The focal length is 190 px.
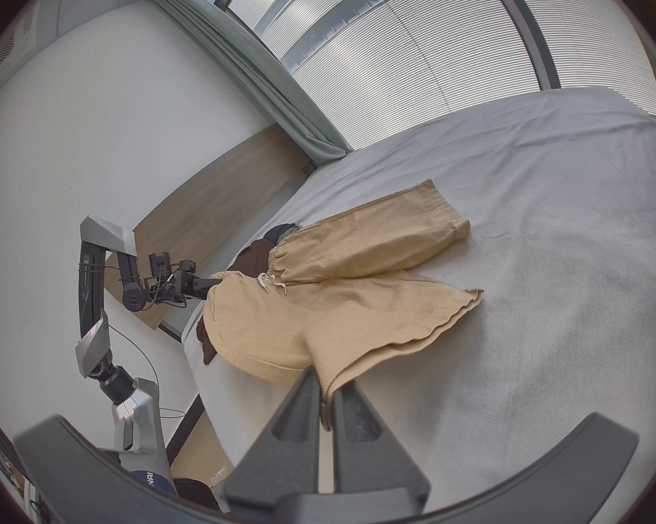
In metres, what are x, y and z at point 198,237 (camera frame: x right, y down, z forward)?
(-0.671, -0.128, 0.887)

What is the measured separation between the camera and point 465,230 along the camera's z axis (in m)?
0.241

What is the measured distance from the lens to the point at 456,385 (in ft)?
0.486

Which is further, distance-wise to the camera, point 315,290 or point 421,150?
point 421,150

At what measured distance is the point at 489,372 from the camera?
13.6cm

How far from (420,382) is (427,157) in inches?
24.05

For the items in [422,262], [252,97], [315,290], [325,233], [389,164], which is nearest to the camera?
[422,262]

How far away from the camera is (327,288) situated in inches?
13.90

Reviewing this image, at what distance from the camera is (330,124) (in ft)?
3.743

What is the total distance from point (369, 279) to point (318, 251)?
0.205m

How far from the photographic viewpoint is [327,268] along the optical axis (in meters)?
0.366

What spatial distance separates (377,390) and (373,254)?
0.647 ft

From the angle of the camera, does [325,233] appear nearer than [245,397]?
No

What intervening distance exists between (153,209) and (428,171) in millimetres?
1173

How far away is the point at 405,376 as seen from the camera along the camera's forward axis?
0.614 ft

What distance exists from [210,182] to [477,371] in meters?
1.258

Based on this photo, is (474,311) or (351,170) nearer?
(474,311)

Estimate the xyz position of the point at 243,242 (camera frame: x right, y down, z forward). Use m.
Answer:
(-0.483, -0.113, 1.063)

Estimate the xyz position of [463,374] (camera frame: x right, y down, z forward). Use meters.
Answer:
(0.134, 0.110, 0.152)

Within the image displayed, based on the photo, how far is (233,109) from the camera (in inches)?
41.27

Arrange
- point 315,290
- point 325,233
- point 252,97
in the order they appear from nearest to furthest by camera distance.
point 315,290 → point 325,233 → point 252,97

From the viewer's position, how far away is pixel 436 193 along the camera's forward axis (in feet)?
1.223

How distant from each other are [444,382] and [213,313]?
300mm
